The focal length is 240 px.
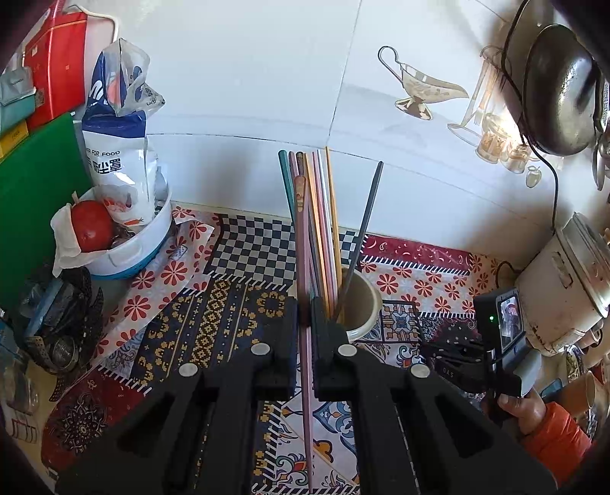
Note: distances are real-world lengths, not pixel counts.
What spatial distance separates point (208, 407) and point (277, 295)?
0.878ft

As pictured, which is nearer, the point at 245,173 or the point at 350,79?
the point at 350,79

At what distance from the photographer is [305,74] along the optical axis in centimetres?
22.4

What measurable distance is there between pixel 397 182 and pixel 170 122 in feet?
1.14

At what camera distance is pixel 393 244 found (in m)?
0.39

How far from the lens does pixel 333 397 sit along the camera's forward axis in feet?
0.22

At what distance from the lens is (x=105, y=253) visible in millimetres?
200

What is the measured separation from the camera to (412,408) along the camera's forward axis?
5.4cm

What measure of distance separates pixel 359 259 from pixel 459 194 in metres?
0.21

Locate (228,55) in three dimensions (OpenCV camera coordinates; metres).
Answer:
(-0.093, -0.231, 0.202)

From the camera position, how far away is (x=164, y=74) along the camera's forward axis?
0.688 ft

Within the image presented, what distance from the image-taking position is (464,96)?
0.681ft

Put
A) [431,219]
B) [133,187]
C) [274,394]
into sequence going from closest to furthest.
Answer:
[274,394] → [133,187] → [431,219]

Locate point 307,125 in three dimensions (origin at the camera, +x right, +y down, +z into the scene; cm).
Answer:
(0.2, -15.4, 27.2)

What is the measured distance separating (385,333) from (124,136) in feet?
1.34

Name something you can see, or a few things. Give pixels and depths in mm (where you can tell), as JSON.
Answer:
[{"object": "cream cylindrical holder cup", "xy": [368, 304], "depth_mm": 241}, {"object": "long mauve-pink chopstick", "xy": [304, 274], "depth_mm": 132}, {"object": "red round fruit", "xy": [91, 225]}, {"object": "counter", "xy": [236, 297], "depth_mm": 314}, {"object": "white printed food bag", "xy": [122, 152], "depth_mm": 176}]

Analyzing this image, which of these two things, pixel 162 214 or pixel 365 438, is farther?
pixel 162 214

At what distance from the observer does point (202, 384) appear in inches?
2.48
